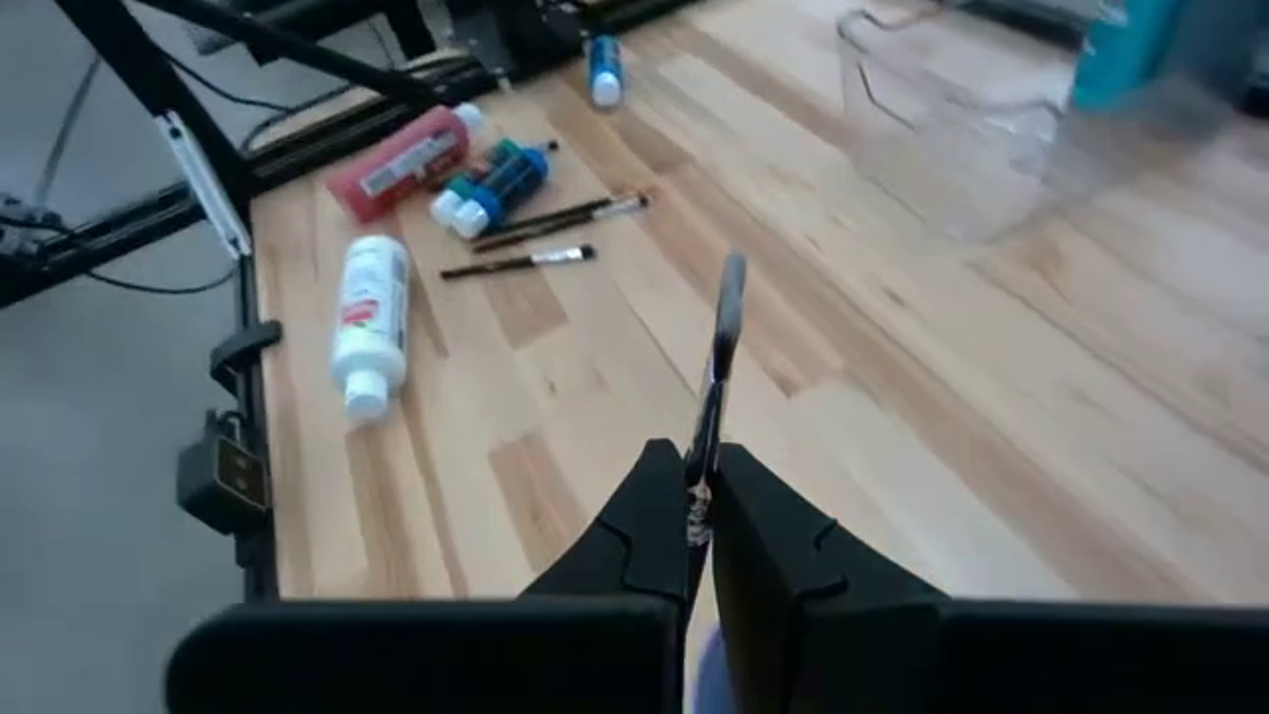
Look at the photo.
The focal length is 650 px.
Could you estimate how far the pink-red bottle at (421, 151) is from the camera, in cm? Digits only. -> 61.5
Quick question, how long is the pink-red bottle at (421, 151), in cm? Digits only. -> 16.3
